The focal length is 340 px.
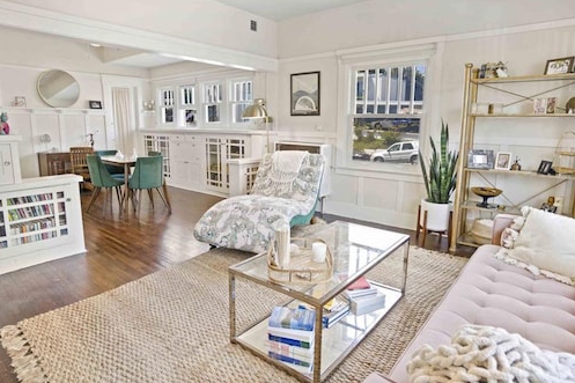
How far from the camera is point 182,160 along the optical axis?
627 centimetres

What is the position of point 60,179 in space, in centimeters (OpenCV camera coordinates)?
(-204, -11, 301)

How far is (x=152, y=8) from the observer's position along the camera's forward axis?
337cm

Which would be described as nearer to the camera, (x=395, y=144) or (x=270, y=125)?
(x=395, y=144)

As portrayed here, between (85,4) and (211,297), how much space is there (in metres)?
2.74

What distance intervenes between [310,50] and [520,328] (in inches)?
157

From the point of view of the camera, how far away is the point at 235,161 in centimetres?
424

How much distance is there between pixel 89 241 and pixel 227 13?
306 centimetres

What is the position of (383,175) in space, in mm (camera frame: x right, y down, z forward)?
(1159, -203, 4217)

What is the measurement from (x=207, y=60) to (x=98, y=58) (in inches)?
142

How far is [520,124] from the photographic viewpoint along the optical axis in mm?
3316

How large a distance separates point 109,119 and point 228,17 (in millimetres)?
3767

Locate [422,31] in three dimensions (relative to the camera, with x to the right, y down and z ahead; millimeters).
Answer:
(1456, -1728, 3706)

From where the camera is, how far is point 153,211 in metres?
4.64

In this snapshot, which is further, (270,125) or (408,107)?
(270,125)

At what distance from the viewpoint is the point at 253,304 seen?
7.69 feet

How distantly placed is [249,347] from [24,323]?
142cm

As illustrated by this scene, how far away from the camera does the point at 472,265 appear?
2.10m

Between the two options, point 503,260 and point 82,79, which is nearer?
point 503,260

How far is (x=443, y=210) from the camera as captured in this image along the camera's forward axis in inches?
139

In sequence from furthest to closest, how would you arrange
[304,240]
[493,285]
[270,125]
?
[270,125] → [304,240] → [493,285]

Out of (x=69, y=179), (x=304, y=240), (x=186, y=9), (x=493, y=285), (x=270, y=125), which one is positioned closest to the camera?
(x=493, y=285)

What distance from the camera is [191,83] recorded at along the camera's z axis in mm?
6516
